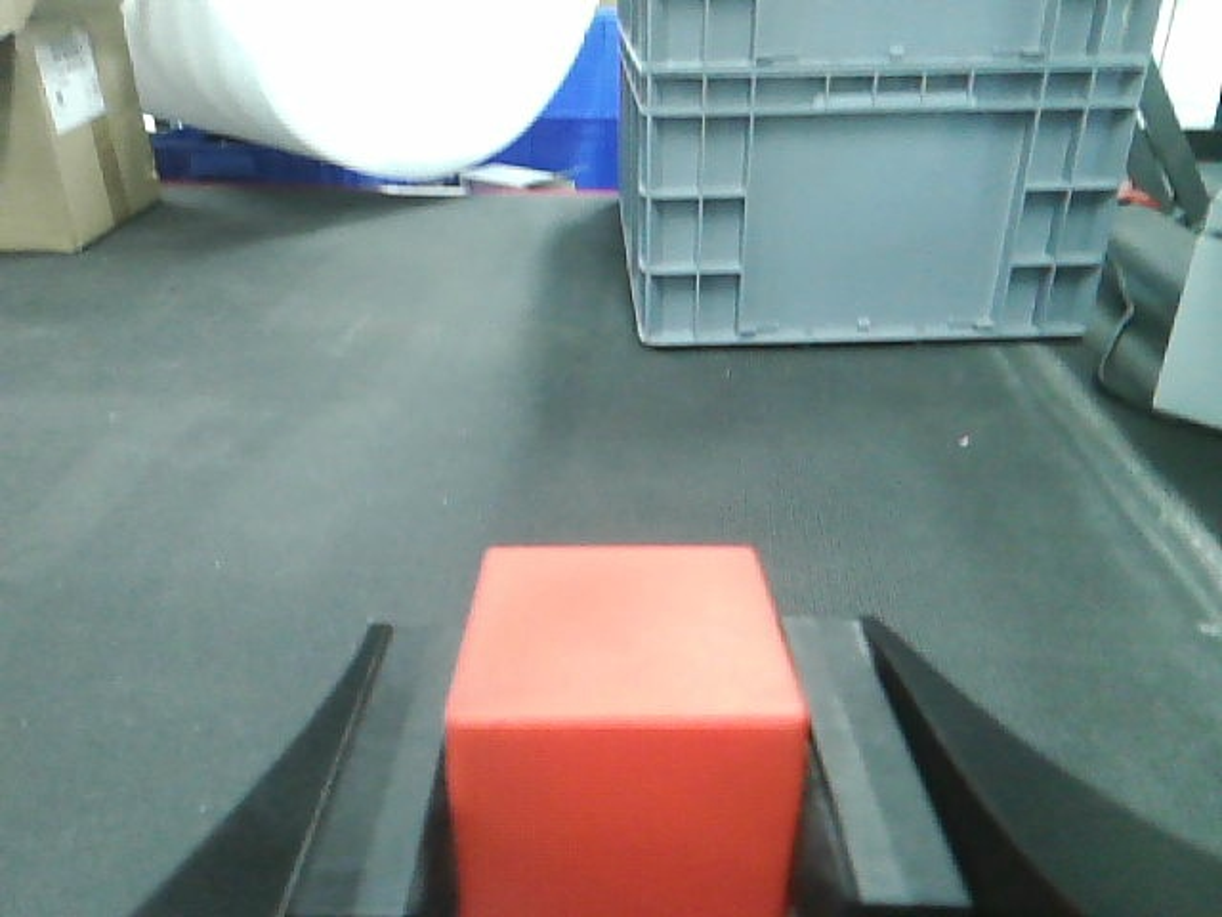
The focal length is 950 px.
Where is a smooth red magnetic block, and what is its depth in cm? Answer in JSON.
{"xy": [631, 726], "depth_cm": 8.8}
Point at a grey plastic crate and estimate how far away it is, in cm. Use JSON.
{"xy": [936, 201], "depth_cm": 80.8}
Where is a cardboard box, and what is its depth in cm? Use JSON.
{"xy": [79, 170], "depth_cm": 115.9}
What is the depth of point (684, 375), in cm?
81.1
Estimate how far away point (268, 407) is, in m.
0.76
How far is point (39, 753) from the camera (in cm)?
43.3
